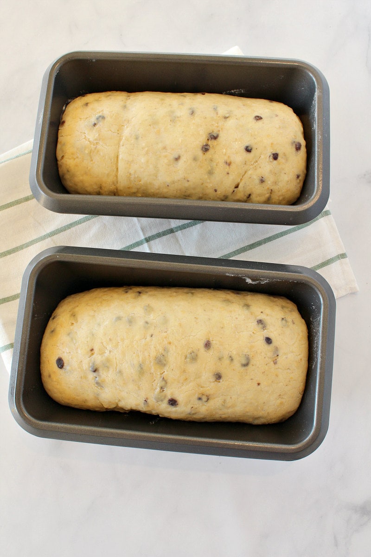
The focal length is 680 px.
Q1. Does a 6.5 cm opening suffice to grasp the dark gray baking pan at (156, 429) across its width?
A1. no

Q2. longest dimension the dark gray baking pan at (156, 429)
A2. ~25 cm

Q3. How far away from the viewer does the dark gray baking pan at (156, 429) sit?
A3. ~52 cm

